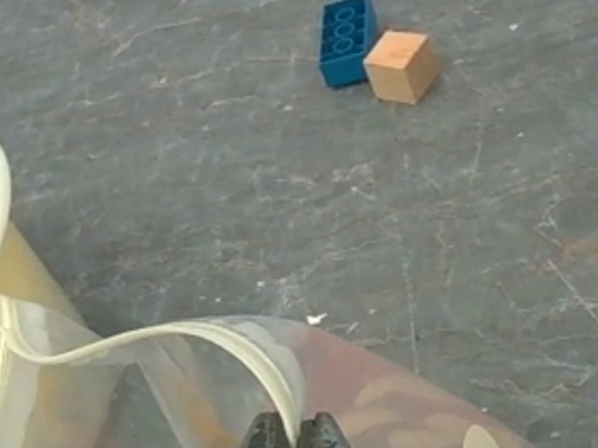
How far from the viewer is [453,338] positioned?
1.452ft

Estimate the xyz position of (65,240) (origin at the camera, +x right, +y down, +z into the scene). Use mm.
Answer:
(-152, 12, 604)

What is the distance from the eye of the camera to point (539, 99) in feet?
1.749

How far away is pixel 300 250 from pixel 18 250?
168 millimetres

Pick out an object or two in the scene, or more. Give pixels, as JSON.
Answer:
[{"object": "mouth lifted open", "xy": [131, 432]}, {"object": "zipper", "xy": [270, 374]}]

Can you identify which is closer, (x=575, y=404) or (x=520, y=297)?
(x=575, y=404)

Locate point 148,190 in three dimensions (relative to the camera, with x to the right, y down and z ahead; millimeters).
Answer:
(-97, -20, 606)

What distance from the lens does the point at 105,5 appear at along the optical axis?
0.795 metres

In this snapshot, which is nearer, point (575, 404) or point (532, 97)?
point (575, 404)

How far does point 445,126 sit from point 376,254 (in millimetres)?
97

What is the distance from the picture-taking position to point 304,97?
61.3 cm

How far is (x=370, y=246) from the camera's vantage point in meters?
0.502

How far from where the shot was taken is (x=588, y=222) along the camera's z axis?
0.461 meters

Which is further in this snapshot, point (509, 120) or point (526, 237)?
point (509, 120)

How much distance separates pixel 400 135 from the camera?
0.553 m

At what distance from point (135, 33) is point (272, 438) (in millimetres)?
657

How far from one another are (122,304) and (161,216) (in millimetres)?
67

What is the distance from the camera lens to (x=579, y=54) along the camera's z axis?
1.785 ft
